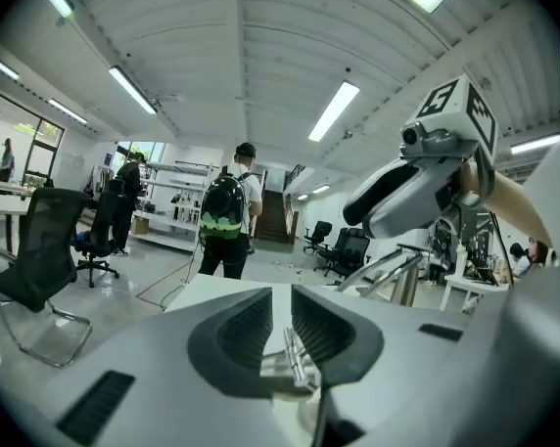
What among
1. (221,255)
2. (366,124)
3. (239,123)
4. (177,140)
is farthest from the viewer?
(177,140)

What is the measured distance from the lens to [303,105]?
6.614 ft

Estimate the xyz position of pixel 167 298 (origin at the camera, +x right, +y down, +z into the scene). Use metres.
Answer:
(-1.314, 0.908, 1.416)

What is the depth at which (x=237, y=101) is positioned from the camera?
184.8cm

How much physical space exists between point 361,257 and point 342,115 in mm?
2592

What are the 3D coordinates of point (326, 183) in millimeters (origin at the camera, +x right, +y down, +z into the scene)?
(1649, -1415, 4981)

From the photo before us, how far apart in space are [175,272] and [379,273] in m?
4.152

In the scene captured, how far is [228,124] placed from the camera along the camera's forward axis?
2.821 meters

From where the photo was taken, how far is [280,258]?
4155 mm

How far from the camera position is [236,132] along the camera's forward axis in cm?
313.5

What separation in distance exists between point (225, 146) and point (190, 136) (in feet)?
3.615

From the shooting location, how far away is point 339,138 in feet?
9.036

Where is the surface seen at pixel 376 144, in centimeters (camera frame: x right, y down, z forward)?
(199.3, -161.4, 247.8)

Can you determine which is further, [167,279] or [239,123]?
[239,123]

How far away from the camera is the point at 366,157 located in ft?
10.339

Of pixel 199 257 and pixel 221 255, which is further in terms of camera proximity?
pixel 199 257

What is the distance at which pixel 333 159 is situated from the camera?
333.5 centimetres

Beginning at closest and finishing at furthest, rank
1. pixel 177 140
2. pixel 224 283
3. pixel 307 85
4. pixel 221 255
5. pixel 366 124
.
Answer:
pixel 224 283 → pixel 221 255 → pixel 307 85 → pixel 366 124 → pixel 177 140

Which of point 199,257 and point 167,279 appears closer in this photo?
point 167,279

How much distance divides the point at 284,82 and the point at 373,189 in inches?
96.63

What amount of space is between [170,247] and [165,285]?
1.805m

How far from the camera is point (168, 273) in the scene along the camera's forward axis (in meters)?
1.975

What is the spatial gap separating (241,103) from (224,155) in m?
1.759
